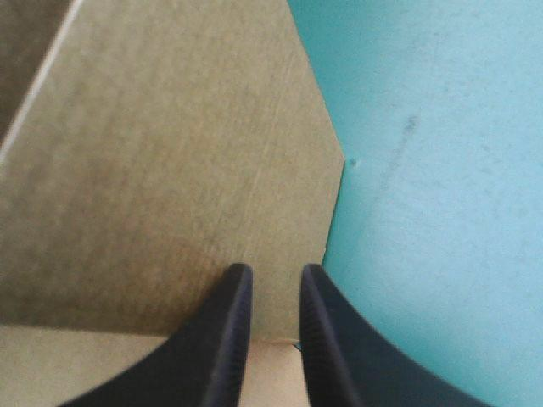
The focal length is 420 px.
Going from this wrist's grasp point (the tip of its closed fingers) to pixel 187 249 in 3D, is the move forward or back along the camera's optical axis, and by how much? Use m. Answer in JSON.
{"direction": "back", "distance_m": 0.024}

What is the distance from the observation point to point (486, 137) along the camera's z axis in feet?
0.721

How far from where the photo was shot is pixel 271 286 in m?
0.155

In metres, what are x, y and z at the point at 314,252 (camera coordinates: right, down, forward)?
(0.022, 0.034, 0.206)

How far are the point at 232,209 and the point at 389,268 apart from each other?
0.127 metres

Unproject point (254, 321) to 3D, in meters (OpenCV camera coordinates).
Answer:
(-0.005, 0.048, 0.145)

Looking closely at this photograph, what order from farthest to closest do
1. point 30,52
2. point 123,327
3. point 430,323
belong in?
point 430,323 > point 123,327 > point 30,52

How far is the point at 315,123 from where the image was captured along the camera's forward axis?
171 millimetres

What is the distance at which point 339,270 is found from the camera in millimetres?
222

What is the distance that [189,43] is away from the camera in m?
0.087

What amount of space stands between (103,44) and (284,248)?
11.0 cm

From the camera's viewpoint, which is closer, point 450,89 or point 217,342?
point 217,342

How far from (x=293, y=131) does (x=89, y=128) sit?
3.45 inches

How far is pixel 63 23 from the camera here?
0.208 ft

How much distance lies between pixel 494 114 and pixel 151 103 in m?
0.200

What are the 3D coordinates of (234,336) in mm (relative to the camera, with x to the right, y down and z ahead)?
(-7, 31, 85)

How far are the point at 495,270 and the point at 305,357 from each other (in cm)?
13.7

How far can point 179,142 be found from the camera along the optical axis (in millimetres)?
90

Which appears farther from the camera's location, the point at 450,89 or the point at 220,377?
the point at 450,89

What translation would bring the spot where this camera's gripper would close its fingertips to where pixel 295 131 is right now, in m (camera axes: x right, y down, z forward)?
(0.008, -0.051, 0.029)

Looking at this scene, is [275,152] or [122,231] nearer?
[122,231]

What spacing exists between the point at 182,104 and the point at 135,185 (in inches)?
0.80

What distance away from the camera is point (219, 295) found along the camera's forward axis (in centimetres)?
9.7

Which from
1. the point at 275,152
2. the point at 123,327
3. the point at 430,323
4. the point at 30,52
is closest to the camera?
the point at 30,52

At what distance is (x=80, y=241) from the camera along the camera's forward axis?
0.072 metres

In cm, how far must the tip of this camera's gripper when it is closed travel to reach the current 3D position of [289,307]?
6.1

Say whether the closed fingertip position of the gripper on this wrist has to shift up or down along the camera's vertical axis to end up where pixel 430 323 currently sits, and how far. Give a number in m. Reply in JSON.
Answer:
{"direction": "down", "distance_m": 0.034}
